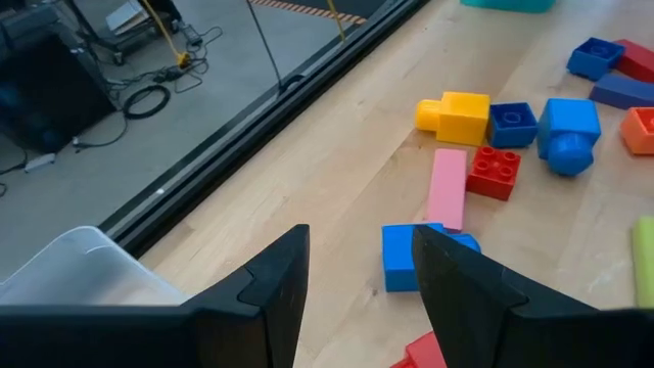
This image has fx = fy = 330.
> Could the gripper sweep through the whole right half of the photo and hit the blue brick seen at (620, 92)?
yes
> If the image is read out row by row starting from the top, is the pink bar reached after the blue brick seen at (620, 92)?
yes
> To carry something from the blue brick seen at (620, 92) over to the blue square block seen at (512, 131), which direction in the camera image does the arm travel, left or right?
left
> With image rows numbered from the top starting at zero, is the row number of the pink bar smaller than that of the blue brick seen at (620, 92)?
no
